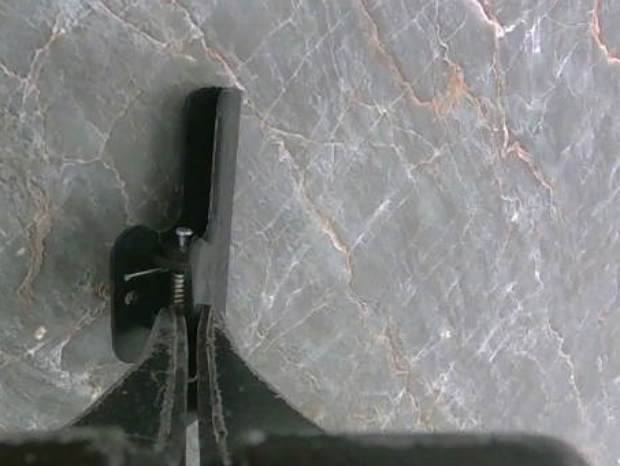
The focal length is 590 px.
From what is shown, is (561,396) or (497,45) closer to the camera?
(497,45)

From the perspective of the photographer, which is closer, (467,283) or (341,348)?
(341,348)

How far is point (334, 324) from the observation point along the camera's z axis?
8.64 inches

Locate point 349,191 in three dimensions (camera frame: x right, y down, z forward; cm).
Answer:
(1.2, -1.4, 20.4)

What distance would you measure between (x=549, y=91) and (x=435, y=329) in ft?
0.357

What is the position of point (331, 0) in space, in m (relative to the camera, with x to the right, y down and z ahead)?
(0.006, -0.067, 0.177)

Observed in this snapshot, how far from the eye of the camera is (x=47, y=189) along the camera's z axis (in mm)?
135

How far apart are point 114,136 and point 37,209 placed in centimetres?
2.6

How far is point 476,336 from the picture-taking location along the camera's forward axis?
0.941 feet

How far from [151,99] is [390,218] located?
10.6 centimetres

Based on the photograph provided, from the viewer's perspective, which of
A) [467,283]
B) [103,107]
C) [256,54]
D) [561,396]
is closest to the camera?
[103,107]

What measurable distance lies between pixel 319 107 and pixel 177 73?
5.1 centimetres

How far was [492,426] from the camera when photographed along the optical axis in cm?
32.4

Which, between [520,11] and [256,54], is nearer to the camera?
[256,54]

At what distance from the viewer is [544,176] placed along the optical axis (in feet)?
0.928

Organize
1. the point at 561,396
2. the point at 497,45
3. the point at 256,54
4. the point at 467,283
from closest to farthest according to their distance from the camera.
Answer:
the point at 256,54 → the point at 497,45 → the point at 467,283 → the point at 561,396

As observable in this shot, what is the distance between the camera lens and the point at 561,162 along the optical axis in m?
0.288

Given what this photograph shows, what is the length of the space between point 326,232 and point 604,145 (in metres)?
0.174

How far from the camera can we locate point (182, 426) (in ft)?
0.258

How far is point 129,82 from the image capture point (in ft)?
0.466

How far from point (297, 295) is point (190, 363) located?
93mm

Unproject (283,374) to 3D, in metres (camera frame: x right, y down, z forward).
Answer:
(-0.010, 0.050, 0.210)

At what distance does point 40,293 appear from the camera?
0.141m
